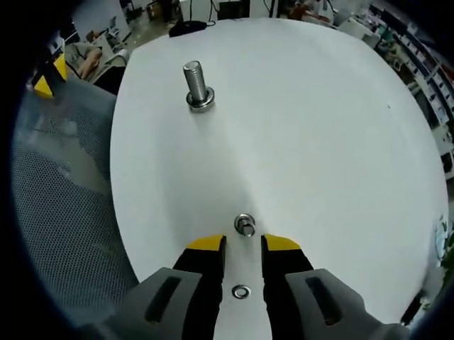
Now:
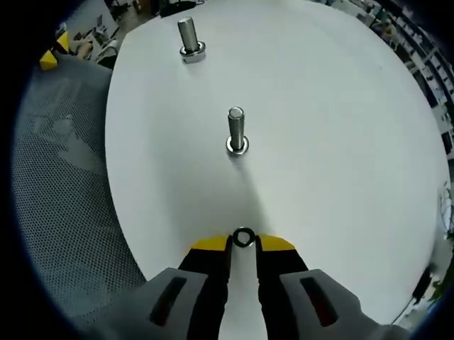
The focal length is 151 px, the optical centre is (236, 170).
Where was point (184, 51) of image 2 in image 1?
[191, 99]
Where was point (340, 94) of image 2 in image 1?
[348, 154]
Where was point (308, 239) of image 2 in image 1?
hidden
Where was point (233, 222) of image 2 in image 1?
[235, 280]
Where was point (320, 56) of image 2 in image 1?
[333, 104]
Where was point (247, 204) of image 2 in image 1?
[249, 268]
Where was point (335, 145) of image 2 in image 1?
[334, 213]
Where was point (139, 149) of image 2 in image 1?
[149, 208]
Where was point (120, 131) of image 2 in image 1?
[128, 181]
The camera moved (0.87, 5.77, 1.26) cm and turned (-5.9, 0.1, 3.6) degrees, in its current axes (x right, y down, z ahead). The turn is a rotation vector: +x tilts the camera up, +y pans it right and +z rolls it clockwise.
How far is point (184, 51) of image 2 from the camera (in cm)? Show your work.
Match in image 1: (191, 99)
Lens distortion: too large to triangulate
Depth by eye ≈ 14.8 cm
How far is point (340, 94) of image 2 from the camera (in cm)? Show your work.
Match in image 1: (348, 154)
Lens distortion: too large to triangulate
Depth by eye ≈ 15.7 cm
